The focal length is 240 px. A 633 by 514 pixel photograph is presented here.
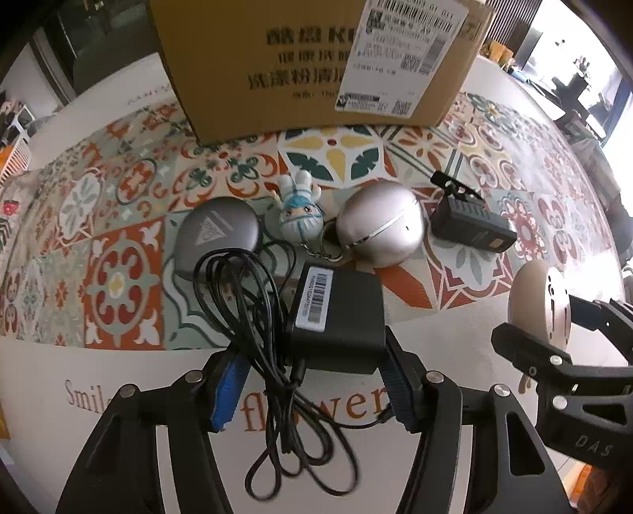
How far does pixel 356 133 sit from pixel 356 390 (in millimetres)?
206

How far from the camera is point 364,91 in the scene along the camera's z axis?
0.499ft

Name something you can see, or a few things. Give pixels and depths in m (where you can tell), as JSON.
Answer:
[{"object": "grey rounded case", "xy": [217, 233], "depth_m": 0.130}, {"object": "black power adapter", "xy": [336, 312], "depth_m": 0.104}, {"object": "small figurine keychain", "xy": [299, 213], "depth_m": 0.137}, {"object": "silver egg-shaped case", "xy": [381, 225], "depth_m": 0.132}, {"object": "cardboard box", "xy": [316, 59], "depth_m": 0.119}, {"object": "pink toy", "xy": [542, 304]}]

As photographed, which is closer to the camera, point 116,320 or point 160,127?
point 116,320

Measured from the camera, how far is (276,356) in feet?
0.33

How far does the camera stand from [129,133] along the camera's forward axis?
0.20 metres

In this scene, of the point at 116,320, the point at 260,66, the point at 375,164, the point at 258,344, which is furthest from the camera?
the point at 375,164

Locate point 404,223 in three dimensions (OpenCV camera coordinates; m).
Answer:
(0.053, -0.027, 0.135)

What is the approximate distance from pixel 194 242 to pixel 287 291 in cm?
6.4

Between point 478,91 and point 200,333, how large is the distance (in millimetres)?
507

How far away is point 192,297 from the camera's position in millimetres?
147

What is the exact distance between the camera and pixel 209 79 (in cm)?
11.6

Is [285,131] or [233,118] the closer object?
[233,118]

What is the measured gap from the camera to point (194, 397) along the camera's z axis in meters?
0.06

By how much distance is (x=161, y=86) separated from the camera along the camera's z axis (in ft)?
0.75

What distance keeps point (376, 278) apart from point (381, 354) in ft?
0.13

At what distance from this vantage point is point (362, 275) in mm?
122

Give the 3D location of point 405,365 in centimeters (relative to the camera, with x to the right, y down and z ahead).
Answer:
(3.5, 3.7, 8.2)
